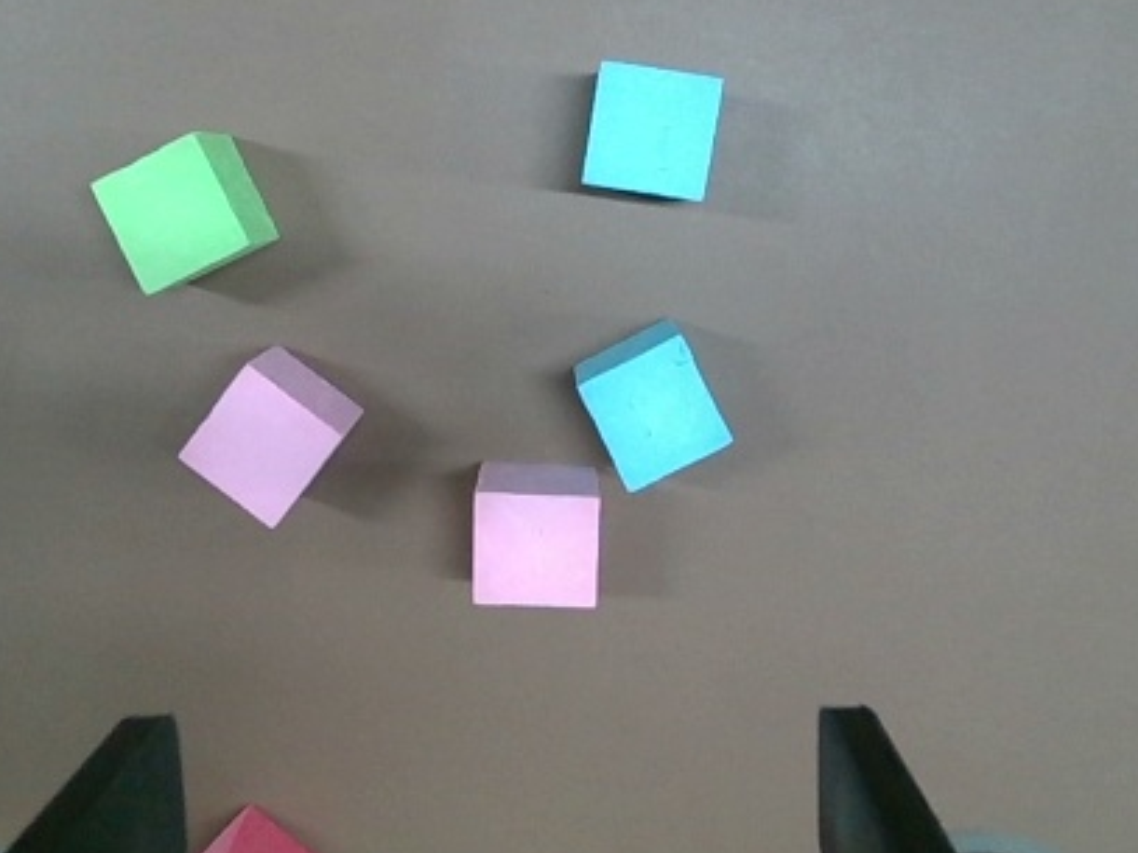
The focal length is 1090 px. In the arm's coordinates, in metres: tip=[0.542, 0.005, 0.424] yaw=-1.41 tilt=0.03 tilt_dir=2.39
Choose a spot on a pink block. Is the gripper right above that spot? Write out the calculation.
Pink block: at (532, 507)
Going straight down, the gripper lands at: (565, 332)
Offset right in the picture ≈ -0.017 m
Offset up in the picture ≈ -0.079 m
Picture right, in the arm's axes = (cos(yaw), sin(yaw)) = (cos(-1.41), sin(-1.41)) = (0.160, -0.987)
Picture up, in the arm's axes = (-sin(yaw), cos(yaw)) = (0.987, 0.160)
Move = offset right × picture right + offset up × picture up = -0.017 × (0.160, -0.987) + (-0.079) × (0.987, 0.160) = (-0.081, 0.004) m
Goal = tip + move = (0.542, 0.005) + (-0.081, 0.004) = (0.461, 0.009) m
Distance to move = √((-0.081)² + 0.004²) = 0.081 m
Lined up (within 0.02 m)? 0.081 ≥ 0.02, so no
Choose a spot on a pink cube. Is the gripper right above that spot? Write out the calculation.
Pink cube: at (278, 420)
Going straight down, the gripper lands at: (565, 332)
Offset right in the picture ≈ -0.141 m
Offset up in the picture ≈ -0.032 m
Picture right, in the arm's axes = (cos(yaw), sin(yaw)) = (cos(-1.41), sin(-1.41)) = (0.160, -0.987)
Picture up, in the arm's axes = (-sin(yaw), cos(yaw)) = (0.987, 0.160)
Move = offset right × picture right + offset up × picture up = -0.141 × (0.160, -0.987) + (-0.032) × (0.987, 0.160) = (-0.054, 0.134) m
Goal = tip + move = (0.542, 0.005) + (-0.054, 0.134) = (0.488, 0.139) m
Distance to move = √((-0.054)² + 0.134²) = 0.144 m
Lined up (within 0.02 m)? 0.144 ≥ 0.02, so no
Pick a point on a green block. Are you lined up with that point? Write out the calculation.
Green block: at (185, 211)
Going straight down, the gripper lands at: (565, 332)
Offset right in the picture ≈ -0.180 m
Offset up in the picture ≈ 0.071 m
Picture right, in the arm's axes = (cos(yaw), sin(yaw)) = (cos(-1.41), sin(-1.41)) = (0.160, -0.987)
Picture up, in the arm's axes = (-sin(yaw), cos(yaw)) = (0.987, 0.160)
Move = offset right × picture right + offset up × picture up = -0.180 × (0.160, -0.987) + 0.071 × (0.987, 0.160) = (0.041, 0.189) m
Goal = tip + move = (0.542, 0.005) + (0.041, 0.189) = (0.583, 0.194) m
Distance to move = √(0.041² + 0.189²) = 0.193 m
Lined up (within 0.02 m)? 0.193 ≥ 0.02, so no
